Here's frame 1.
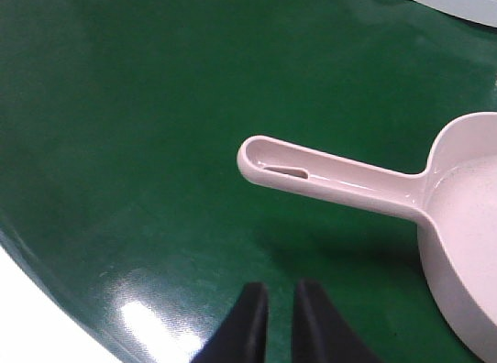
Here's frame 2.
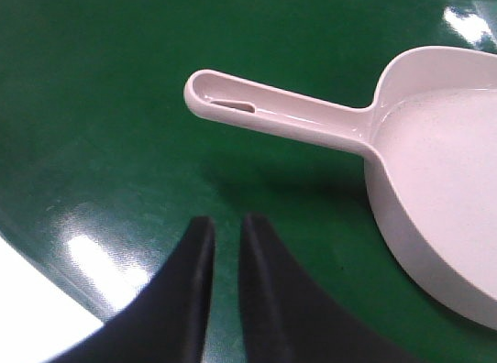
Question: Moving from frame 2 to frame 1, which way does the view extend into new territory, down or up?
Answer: Up

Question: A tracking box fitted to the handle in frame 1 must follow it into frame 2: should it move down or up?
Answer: Up

